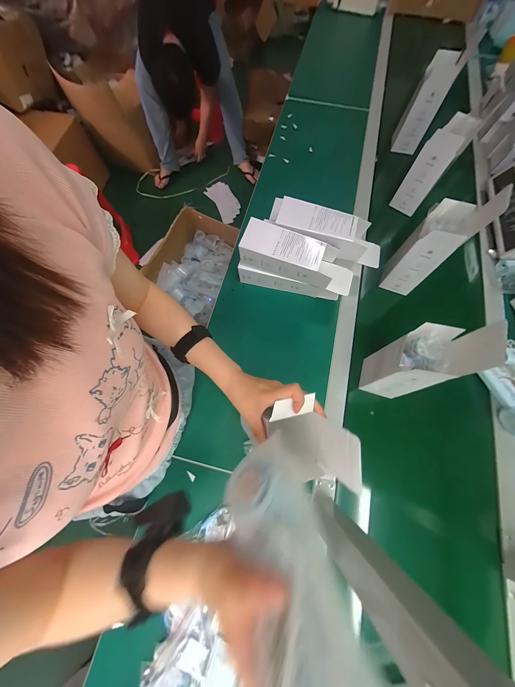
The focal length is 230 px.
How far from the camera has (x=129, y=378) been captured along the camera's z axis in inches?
8.79

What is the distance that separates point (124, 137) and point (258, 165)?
889 millimetres

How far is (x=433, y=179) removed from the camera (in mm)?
593

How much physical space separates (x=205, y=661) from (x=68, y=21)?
97.77 inches

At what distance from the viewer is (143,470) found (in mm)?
331

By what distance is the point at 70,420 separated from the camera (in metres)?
0.175

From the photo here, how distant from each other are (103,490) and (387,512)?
705mm

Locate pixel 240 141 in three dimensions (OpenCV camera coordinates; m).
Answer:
(-0.114, -1.352, 1.561)

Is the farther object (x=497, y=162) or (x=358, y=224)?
(x=497, y=162)

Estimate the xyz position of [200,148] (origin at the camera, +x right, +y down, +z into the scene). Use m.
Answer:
(-0.408, -1.392, 1.659)

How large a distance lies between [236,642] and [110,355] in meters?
0.219

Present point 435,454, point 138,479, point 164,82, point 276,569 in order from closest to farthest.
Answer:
point 276,569 → point 138,479 → point 435,454 → point 164,82

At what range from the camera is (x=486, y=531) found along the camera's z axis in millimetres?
480

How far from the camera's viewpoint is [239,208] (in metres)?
1.613

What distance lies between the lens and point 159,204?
1748 millimetres

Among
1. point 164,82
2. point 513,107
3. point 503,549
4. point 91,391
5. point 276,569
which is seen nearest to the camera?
point 276,569

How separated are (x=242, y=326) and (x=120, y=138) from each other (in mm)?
1821

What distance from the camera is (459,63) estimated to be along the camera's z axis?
1.979 feet

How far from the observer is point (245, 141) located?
5.235 ft

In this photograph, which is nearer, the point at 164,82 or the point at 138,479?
the point at 138,479

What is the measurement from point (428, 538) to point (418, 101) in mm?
1141

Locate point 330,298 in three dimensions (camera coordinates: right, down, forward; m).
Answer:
(0.180, -0.110, 0.575)

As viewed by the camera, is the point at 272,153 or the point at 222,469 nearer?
the point at 222,469
